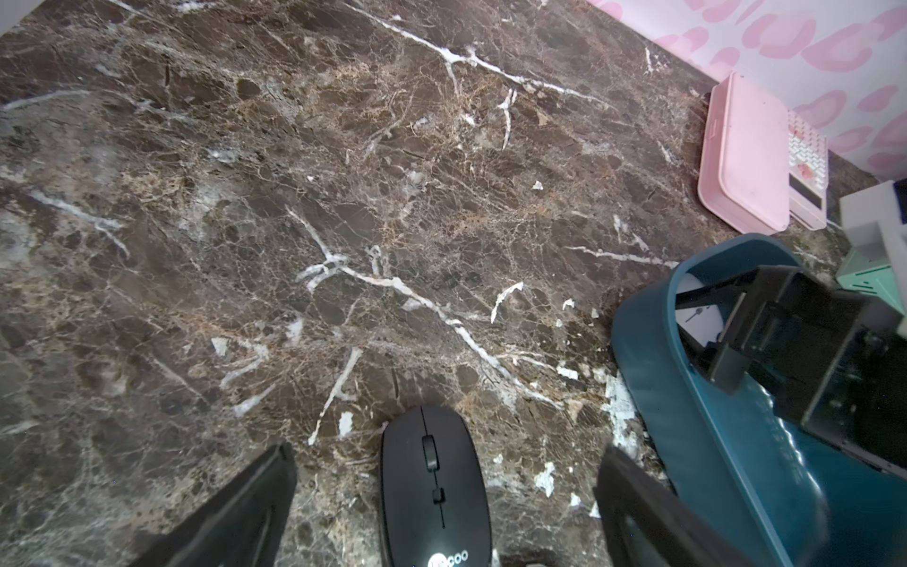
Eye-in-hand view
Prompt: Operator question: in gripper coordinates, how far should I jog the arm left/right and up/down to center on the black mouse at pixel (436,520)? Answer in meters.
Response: left: 0.003 meters, down: 0.086 meters

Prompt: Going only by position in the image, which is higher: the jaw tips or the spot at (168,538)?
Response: the jaw tips

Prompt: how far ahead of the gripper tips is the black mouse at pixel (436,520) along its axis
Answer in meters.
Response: 0.031 meters

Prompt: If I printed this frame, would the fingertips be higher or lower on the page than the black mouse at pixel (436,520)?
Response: higher

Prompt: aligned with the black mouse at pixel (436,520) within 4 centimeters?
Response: no

